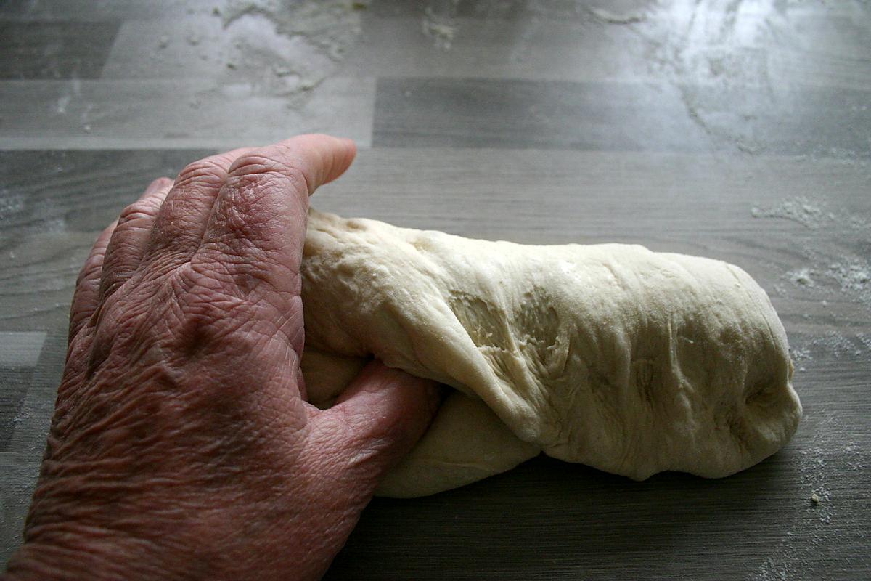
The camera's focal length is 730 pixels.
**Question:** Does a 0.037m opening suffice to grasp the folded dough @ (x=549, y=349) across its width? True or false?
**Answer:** false

